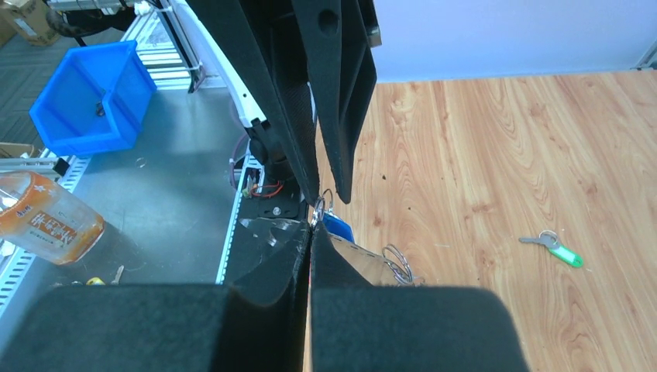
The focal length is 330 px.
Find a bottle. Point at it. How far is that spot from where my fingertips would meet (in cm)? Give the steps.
Where the fingertips would meet: at (312, 228), depth ≈ 14.9 cm
Bottle: at (46, 220), depth ≈ 47.8 cm
Forward = object depth - fingertip depth = 47.8 - 14.9 = 32.9 cm
Right of the fingertips ≈ -39.8 cm
Down from the fingertips ≈ 3.3 cm
Total distance = √(forward² + right² + down²) = √(32.9² + (-39.8)² + 3.3²) = 51.7 cm
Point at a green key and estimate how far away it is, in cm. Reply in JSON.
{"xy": [559, 249], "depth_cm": 48.1}
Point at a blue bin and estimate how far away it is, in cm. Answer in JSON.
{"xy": [93, 96], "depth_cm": 75.5}
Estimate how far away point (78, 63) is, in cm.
72.4
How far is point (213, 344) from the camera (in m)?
0.031
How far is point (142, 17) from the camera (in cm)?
100.7
